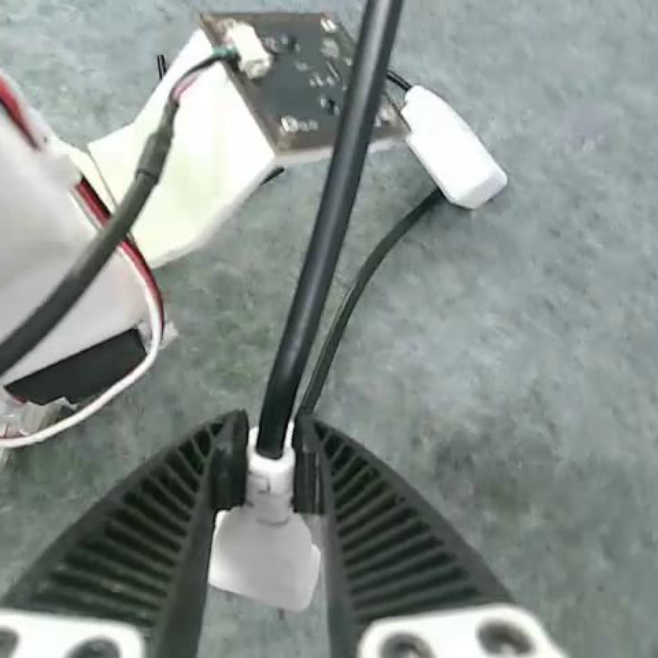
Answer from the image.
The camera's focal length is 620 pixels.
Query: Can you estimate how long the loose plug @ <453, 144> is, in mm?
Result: Somewhere around 62 millimeters.
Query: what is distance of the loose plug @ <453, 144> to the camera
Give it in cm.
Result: Approximately 27.7 centimeters.
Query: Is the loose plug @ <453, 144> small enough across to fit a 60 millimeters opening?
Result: yep
